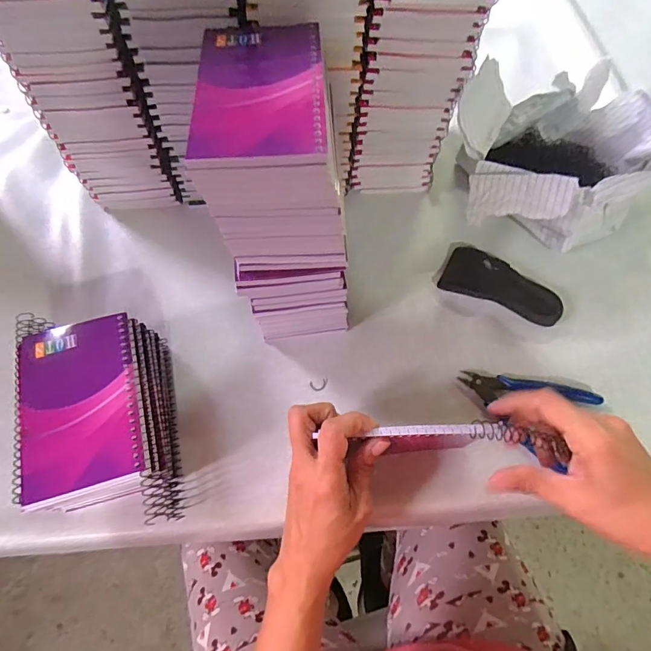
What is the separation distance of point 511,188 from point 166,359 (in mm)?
355

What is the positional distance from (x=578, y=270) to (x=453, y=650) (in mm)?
408

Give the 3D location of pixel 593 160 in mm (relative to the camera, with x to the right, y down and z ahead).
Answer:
(309, -191, 496)

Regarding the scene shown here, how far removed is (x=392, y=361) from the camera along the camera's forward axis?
411 mm

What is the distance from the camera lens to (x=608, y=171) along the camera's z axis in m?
0.488

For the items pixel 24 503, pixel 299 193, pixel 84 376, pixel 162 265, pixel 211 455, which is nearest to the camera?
pixel 299 193

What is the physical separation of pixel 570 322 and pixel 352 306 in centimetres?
21.8

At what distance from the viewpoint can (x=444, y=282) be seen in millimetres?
445

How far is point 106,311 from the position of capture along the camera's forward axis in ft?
1.383

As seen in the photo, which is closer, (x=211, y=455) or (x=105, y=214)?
(x=211, y=455)

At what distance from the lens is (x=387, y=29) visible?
34.7cm

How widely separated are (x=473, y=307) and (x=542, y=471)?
0.607ft

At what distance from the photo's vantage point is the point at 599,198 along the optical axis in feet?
1.243

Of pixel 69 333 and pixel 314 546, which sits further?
pixel 69 333

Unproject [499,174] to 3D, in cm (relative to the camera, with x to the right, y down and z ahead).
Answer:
(16.2, -14.0, 39.9)

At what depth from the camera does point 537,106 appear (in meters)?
0.460

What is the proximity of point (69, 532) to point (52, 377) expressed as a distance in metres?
0.126

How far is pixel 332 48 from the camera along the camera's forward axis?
13.46 inches

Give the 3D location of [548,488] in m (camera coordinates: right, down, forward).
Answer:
(0.146, 0.107, 0.282)

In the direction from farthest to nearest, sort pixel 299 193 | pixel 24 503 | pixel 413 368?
pixel 413 368
pixel 24 503
pixel 299 193

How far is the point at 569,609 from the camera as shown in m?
0.982

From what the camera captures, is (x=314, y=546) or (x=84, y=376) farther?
(x=84, y=376)

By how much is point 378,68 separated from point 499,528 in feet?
1.694
